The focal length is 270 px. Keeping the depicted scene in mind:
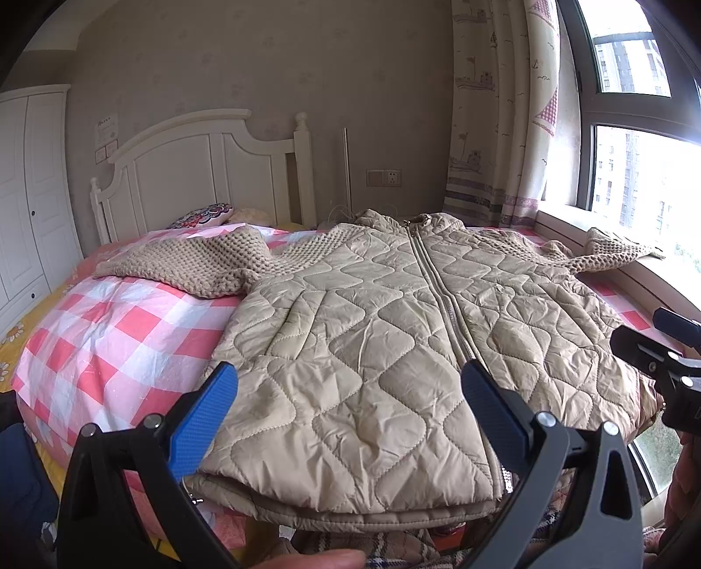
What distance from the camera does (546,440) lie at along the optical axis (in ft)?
0.168

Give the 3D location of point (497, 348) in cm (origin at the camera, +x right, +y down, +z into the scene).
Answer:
(15.0, 6.1, 24.5)

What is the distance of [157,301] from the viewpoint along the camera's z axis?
0.341m

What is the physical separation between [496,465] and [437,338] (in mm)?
145

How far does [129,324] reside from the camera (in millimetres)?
283

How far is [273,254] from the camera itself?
1.703ft

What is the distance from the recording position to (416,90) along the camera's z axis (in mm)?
1042

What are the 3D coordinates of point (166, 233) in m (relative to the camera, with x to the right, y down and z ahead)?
(-0.480, -0.145, 0.578)

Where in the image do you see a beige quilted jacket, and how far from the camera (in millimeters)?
[373, 333], 272 millimeters

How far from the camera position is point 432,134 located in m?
1.147

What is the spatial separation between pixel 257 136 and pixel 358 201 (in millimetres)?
614

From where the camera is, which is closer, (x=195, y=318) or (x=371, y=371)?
(x=371, y=371)

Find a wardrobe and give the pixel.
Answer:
[26, 197]

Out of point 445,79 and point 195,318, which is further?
point 445,79

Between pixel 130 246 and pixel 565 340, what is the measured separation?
35.21 inches

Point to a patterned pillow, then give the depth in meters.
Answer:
(202, 217), 0.965 meters

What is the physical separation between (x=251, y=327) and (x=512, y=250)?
473mm

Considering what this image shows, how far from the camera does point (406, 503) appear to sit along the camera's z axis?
0.128 m

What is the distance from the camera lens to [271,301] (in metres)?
0.323

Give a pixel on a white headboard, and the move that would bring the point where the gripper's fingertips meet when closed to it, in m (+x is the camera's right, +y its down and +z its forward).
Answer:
(197,175), offset (-0.793, -0.623, 1.026)

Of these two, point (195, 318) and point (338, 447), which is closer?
point (338, 447)
